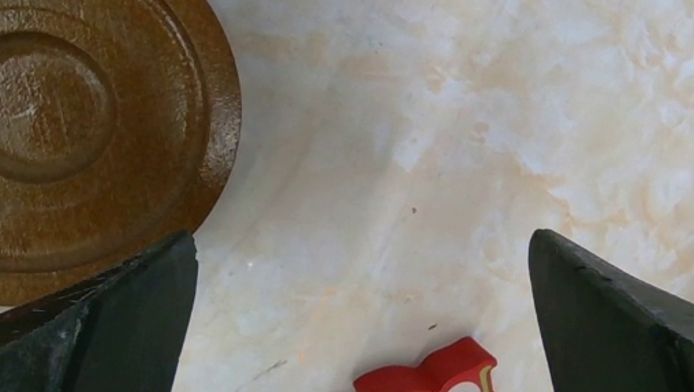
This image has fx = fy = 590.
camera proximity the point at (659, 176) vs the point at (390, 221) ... The point at (390, 221).
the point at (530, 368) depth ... 26.4 centimetres.
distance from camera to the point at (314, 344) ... 22.2 centimetres.
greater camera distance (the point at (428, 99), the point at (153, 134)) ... The point at (428, 99).
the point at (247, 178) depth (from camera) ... 19.7 centimetres.
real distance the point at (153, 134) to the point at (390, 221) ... 9.0 centimetres.
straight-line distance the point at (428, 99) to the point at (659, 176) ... 12.8 centimetres.
